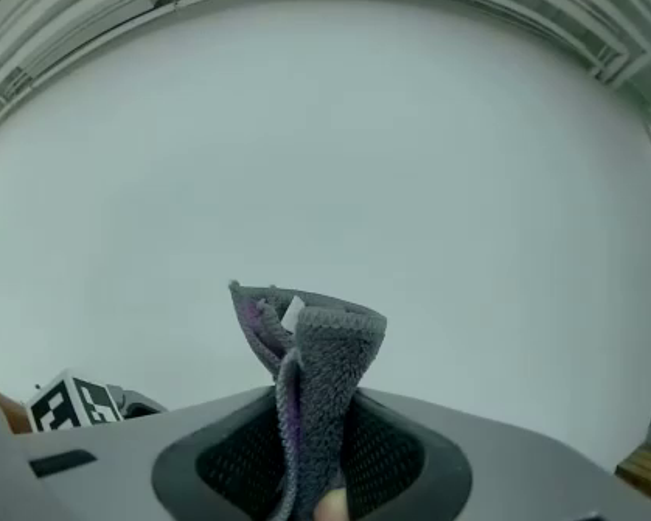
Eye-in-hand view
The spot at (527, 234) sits 20 inches from the camera.
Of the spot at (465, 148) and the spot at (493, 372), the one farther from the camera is the spot at (465, 148).
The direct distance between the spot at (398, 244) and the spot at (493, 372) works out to 15 inches.
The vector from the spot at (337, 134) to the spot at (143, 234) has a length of 22 inches.
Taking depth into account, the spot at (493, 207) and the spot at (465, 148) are 7 inches apart.
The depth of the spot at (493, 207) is 21 inches.
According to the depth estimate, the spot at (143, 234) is 20 inches from the camera.
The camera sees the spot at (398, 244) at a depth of 20 inches.
